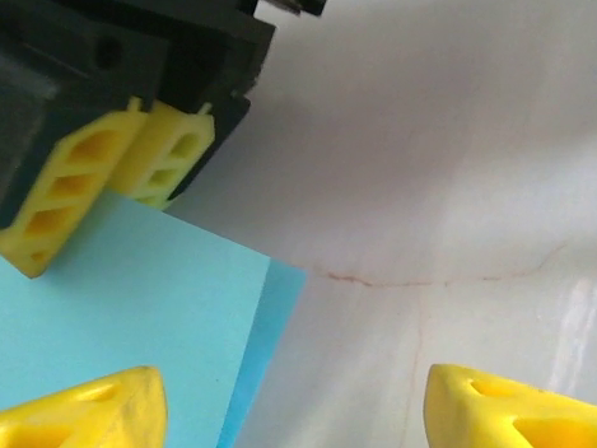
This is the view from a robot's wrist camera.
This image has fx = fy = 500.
Would you say the spot at x=336, y=248 is behind the spot at x=213, y=246, depth-wise, from the camera's view? Reply YES or NO. YES.
Would you say the spot at x=332, y=115 is behind the spot at x=139, y=154, depth-wise, from the camera's view? Reply YES or NO. YES.
Would you say the spot at x=192, y=343 is behind the spot at x=451, y=84, depth-wise, from the camera's view? Reply YES or NO. NO.
How far away does the spot at x=5, y=279 sit from the point where this was shot? Around 0.141 m.
